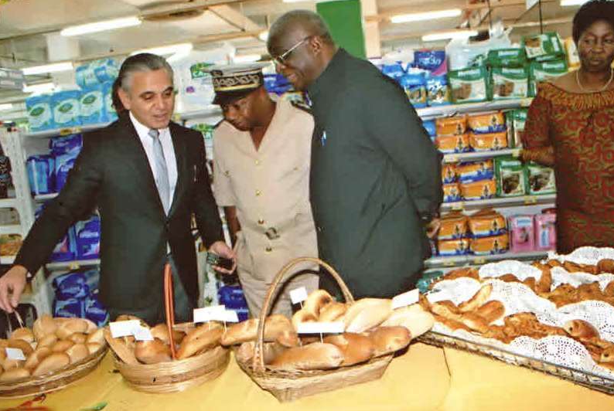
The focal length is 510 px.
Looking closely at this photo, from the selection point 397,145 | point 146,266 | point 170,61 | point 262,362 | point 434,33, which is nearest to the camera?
point 262,362

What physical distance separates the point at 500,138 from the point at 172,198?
105 inches

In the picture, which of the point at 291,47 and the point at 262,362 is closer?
the point at 262,362

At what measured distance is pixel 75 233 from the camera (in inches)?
165

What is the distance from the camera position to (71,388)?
5.11ft

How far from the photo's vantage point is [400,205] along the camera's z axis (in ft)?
6.56

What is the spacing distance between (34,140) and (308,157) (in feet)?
9.40

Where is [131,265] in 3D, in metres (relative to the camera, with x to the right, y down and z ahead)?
(-0.82, 0.28, 2.40)

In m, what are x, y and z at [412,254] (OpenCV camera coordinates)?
(0.41, 0.19, 2.01)

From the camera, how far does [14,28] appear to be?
11.0m

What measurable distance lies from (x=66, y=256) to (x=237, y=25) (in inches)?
329

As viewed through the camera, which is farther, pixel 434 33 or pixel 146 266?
pixel 434 33

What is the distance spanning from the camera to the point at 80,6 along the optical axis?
10.1 meters

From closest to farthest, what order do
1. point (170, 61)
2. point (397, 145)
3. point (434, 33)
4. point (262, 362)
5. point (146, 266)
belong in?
point (262, 362) → point (397, 145) → point (146, 266) → point (170, 61) → point (434, 33)

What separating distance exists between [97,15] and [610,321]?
11794mm

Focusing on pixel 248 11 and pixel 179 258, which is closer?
pixel 179 258

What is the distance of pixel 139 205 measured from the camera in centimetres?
237

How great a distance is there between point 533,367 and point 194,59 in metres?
3.32

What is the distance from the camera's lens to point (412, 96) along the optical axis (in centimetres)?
394

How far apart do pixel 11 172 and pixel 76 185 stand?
221cm

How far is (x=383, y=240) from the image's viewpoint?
6.46 ft

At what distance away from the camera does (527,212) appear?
4.37 metres

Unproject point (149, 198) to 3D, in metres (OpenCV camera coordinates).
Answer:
(-0.73, -0.03, 2.38)
